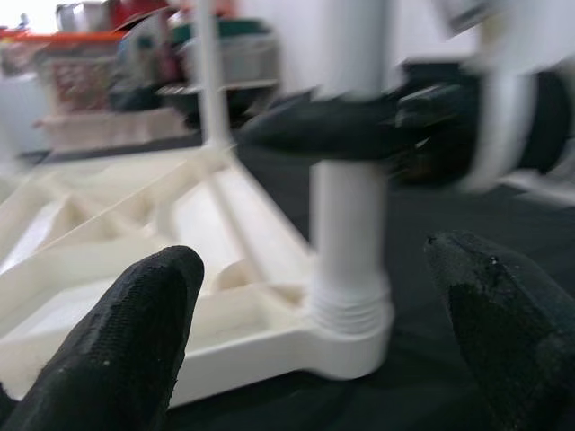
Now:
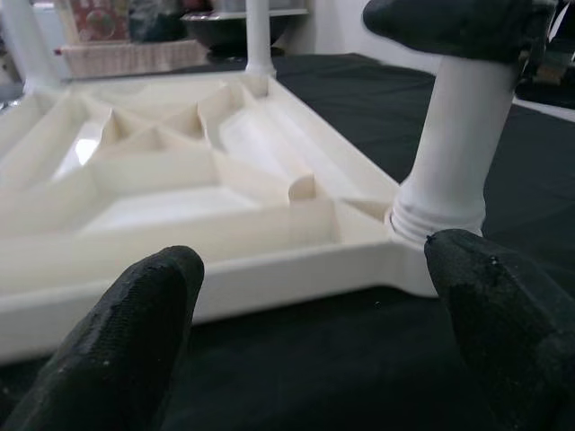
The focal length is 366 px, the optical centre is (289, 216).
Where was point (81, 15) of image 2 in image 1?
[64, 88]
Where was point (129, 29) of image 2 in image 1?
[110, 100]
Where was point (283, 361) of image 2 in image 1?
out of view
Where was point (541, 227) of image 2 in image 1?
hidden
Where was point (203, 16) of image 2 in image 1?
[177, 89]
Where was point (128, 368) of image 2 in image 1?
on the gripper
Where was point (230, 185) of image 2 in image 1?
hidden
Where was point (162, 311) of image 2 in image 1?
on the gripper
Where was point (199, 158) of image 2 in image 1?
[141, 246]
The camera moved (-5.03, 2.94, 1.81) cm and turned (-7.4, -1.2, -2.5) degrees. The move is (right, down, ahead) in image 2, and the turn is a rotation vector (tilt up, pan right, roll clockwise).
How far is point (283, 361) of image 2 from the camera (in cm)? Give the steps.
Same point in image 1: out of view, so can't triangulate
Depth ≈ 17.0 cm
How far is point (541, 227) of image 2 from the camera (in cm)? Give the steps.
Same point in image 1: hidden, so can't triangulate
Depth ≈ 26.5 cm
